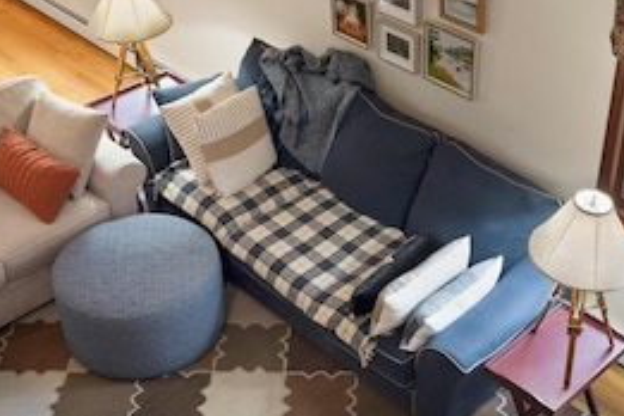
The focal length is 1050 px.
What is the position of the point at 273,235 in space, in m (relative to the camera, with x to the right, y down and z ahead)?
(-0.18, 0.13, 5.01)

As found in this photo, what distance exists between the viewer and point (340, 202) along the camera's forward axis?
5.18m

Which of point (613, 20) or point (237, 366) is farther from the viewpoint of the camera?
point (237, 366)

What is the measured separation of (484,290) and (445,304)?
23cm

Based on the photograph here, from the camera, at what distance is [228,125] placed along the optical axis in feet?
17.3

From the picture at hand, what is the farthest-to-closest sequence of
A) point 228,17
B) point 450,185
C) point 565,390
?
point 228,17, point 450,185, point 565,390

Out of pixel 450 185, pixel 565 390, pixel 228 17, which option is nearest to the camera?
pixel 565 390

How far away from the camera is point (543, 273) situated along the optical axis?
3982mm

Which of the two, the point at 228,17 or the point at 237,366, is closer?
the point at 237,366

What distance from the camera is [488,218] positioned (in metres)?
4.55

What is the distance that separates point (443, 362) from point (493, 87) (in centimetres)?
132

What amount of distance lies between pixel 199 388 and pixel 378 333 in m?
0.94

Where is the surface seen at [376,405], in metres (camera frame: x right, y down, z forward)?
(0.29, 0.87, 4.64)

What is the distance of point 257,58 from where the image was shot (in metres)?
5.61

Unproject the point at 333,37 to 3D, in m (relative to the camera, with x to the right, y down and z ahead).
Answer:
(0.12, -0.89, 5.45)

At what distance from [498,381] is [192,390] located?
143 cm

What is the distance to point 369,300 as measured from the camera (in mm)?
4454

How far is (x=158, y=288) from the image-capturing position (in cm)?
474

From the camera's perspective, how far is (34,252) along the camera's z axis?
505cm

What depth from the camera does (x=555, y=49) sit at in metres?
4.33

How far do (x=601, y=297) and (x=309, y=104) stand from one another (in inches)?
78.2

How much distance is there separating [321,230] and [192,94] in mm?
1044
